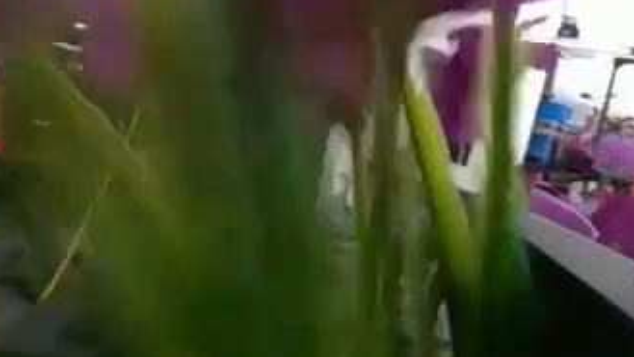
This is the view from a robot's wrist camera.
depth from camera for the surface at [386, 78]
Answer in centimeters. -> 7.4 cm
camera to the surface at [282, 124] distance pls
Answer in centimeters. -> 7.1 cm
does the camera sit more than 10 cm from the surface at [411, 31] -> No
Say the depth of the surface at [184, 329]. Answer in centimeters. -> 7.0 cm
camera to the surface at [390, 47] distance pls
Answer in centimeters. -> 7.3 cm
